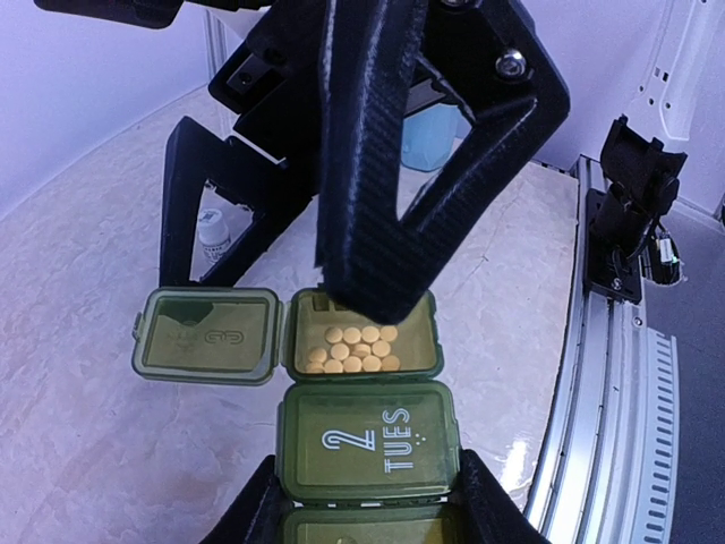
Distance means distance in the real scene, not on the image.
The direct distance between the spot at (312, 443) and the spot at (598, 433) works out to 27.9 centimetres.
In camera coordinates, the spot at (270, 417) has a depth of 26.9 centimetres.
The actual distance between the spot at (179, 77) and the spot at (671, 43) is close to 79.7 centimetres.
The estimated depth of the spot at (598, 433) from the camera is 26.0 centimetres.
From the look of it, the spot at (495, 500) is 6.8 centimetres from the camera.
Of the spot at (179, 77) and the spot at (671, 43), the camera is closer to the spot at (671, 43).
